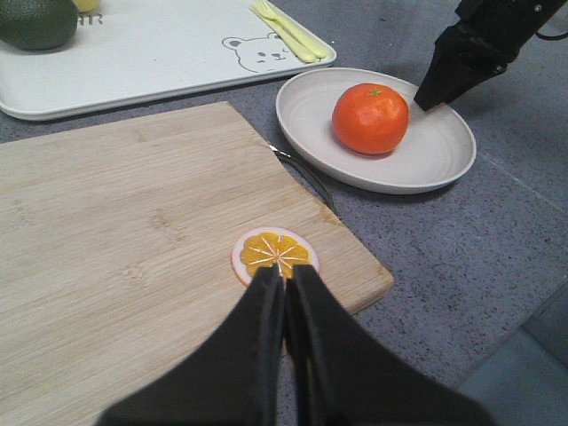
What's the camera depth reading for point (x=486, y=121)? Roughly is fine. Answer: 52 centimetres
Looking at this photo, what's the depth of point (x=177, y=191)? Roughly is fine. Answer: 33 centimetres
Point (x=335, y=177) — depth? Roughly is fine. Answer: 37 centimetres
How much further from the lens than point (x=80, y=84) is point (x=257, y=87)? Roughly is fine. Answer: 6 centimetres
